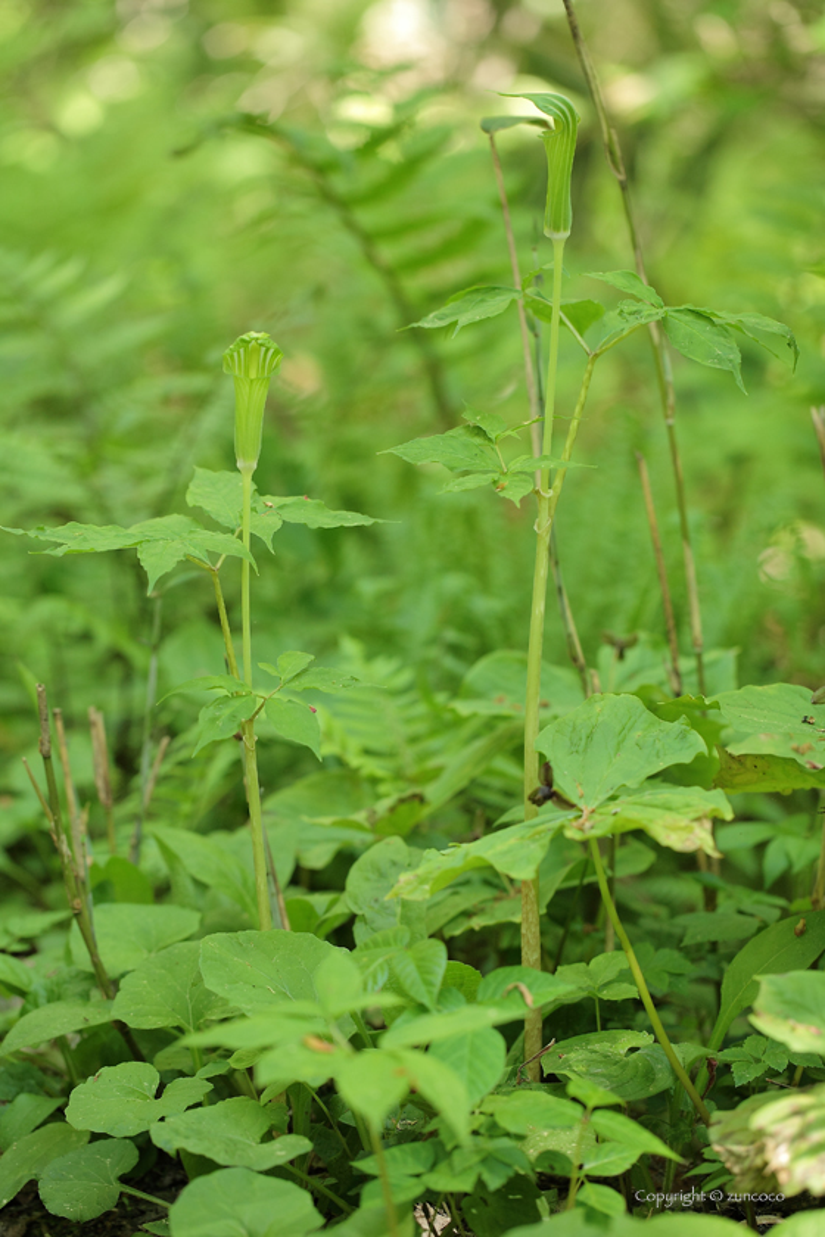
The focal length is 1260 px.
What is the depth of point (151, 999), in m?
0.608
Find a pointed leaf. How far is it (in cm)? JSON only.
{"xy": [613, 747], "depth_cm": 55.3}
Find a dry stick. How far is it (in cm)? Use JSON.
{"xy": [536, 429], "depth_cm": 71.0}
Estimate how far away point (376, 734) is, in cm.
90.9
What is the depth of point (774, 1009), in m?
0.483
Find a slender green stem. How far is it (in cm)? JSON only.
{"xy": [249, 728], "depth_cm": 58.3}
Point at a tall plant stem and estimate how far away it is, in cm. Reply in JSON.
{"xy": [534, 670], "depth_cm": 57.2}
